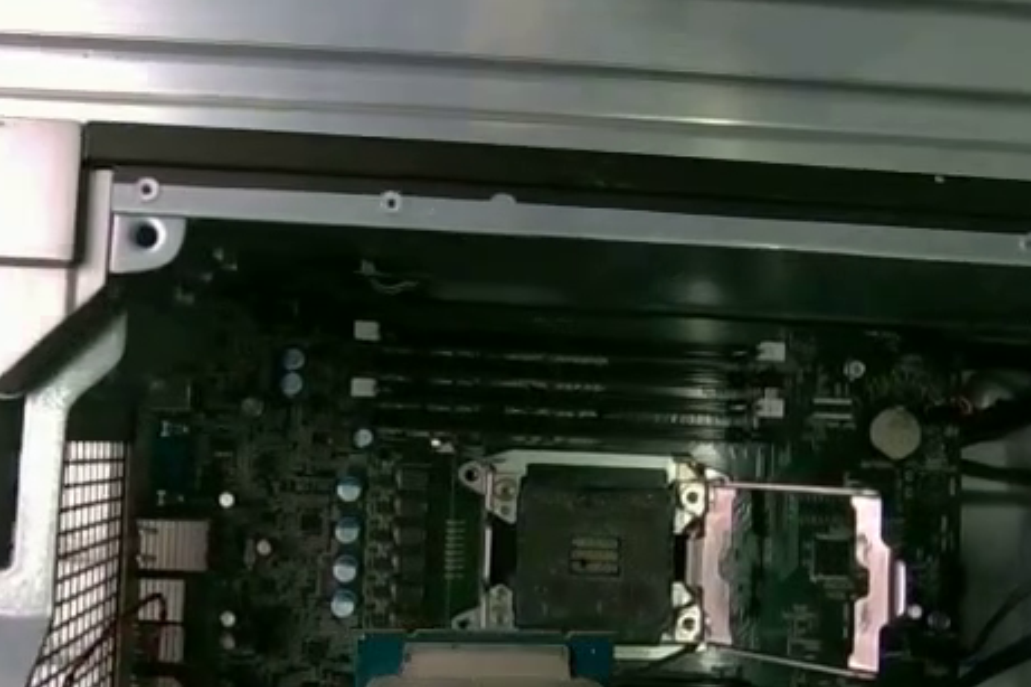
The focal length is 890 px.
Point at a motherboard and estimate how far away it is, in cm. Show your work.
Location: (725, 497)
Opposite edges: (138, 530), (955, 584)
Span in the image = √((955 − 138)² + (584 − 530)²) = 819 px
Real span ≈ 30.3 cm
Distance = focal length × real span / span in the image = 890 × 30.3 / 819 = 32.9 cm
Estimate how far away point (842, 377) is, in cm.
34.0
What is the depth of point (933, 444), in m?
0.341
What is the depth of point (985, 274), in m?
0.204
